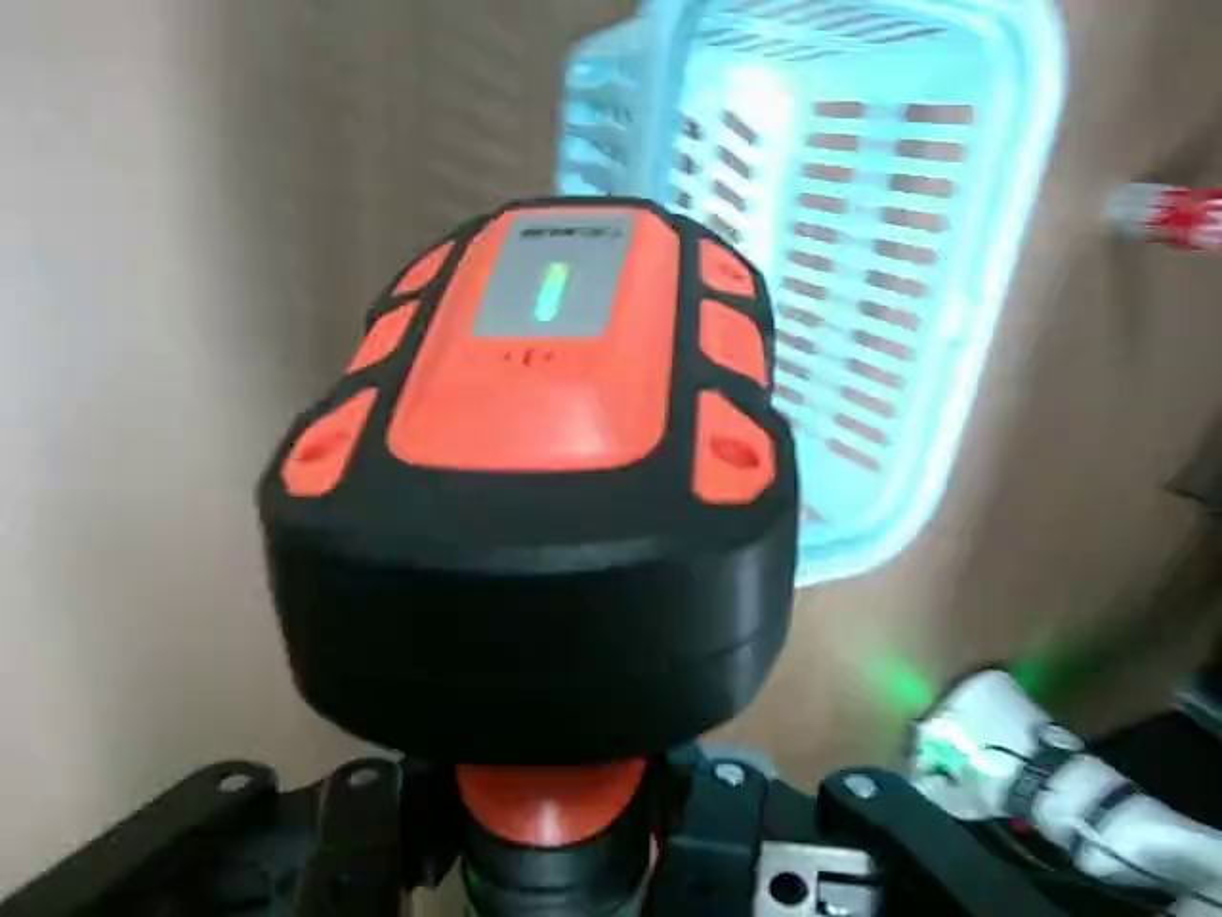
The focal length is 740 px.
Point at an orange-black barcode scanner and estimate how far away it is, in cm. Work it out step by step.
Position in the image: (531, 511)
Endpoints: (263, 518), (793, 452)
Span in pixels = sqrt((793 - 263)^2 + (518 - 452)^2) = 534 px
True span ≈ 5.7 cm
Distance from the camera = focal length * true span / span in pixels = 740 * 5.7 / 534 = 7.9 cm
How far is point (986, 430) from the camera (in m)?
0.729
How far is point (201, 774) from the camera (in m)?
0.103
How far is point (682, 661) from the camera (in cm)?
7.4
